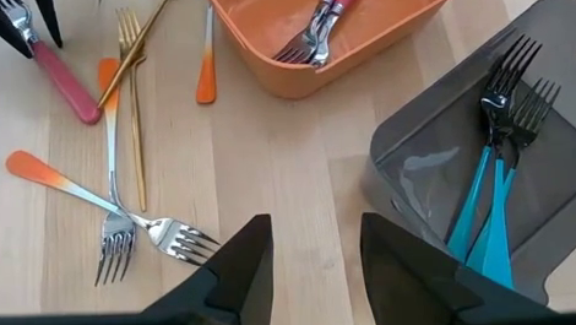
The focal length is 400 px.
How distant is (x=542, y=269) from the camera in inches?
11.27

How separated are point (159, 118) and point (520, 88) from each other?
305 millimetres

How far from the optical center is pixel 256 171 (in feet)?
1.07

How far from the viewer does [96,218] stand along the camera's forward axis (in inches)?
12.31

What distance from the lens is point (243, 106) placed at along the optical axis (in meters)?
0.35

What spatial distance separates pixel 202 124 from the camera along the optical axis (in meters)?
0.34

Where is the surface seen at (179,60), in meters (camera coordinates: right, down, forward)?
(-0.098, -0.092, 0.360)

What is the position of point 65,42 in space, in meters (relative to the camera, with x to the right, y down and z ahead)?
(-0.208, -0.112, 0.365)

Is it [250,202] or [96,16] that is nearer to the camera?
[250,202]

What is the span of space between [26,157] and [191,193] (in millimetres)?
146

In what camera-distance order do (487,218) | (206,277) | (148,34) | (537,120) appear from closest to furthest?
(206,277), (487,218), (537,120), (148,34)

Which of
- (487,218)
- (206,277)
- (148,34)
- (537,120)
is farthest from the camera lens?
(148,34)

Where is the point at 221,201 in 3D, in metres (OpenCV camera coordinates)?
(-0.054, 0.032, 0.319)

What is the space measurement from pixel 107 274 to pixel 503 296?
29.9 centimetres

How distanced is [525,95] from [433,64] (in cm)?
7.8

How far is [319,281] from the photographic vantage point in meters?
0.30

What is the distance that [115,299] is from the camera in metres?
0.29

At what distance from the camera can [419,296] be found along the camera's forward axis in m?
0.07

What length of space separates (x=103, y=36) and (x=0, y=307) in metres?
0.24

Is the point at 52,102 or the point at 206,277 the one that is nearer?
the point at 206,277

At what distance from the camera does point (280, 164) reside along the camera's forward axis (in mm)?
329

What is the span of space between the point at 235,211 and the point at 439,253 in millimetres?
248

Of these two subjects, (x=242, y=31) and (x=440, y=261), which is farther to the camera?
(x=242, y=31)
